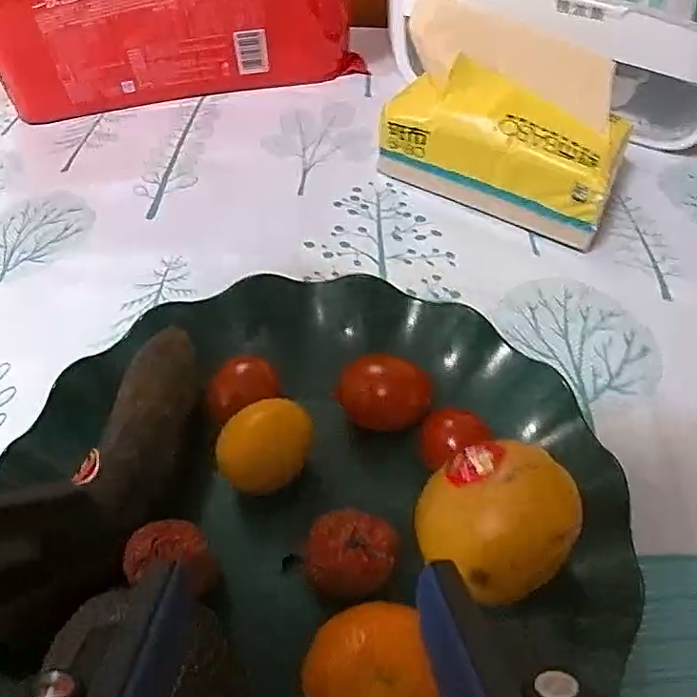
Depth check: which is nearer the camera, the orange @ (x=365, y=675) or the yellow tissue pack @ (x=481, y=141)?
The orange is closest.
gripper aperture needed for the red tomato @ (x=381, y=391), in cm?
Just about 3.5cm.
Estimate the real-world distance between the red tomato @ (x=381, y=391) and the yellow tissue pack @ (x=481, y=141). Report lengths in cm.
It comes to 16.1cm.
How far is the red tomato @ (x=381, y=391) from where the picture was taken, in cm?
Approximately 21.3cm.
